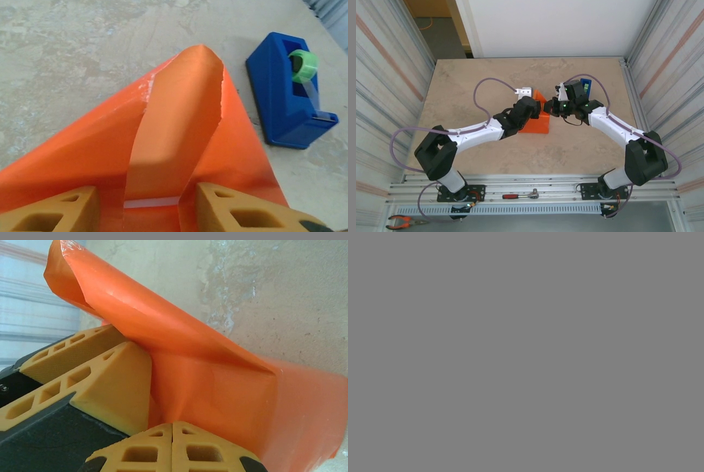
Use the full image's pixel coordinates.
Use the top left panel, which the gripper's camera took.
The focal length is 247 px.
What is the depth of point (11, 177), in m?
0.08
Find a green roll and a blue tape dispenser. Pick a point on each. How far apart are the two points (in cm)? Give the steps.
Green roll: pixel (302, 62), depth ≈ 31.5 cm
Blue tape dispenser: pixel (288, 97), depth ≈ 30.5 cm
Gap in the image plane ≈ 5.2 cm
Depth gap = 31.5 - 30.5 = 1.0 cm
Distance = √(gap in the image plane² + depth gap²) = √(5.2² + 1.0²) = 5.3 cm
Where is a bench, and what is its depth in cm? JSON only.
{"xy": [38, 50], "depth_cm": 31.7}
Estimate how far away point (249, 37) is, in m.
0.45
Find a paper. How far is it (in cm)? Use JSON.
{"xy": [177, 100], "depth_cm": 8.1}
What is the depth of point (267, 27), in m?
0.48
